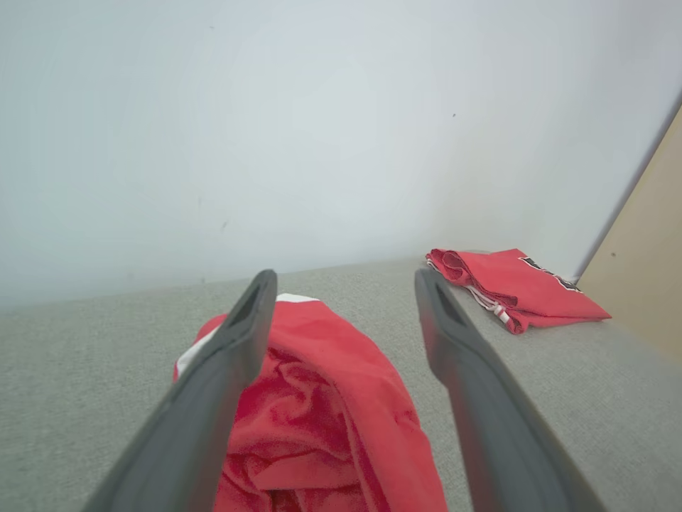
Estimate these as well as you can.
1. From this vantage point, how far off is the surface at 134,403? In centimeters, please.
21.8
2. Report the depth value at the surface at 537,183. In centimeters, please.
83.3
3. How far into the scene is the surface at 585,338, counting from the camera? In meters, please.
0.408
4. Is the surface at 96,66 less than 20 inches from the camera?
Yes.
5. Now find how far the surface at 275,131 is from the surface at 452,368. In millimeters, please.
456
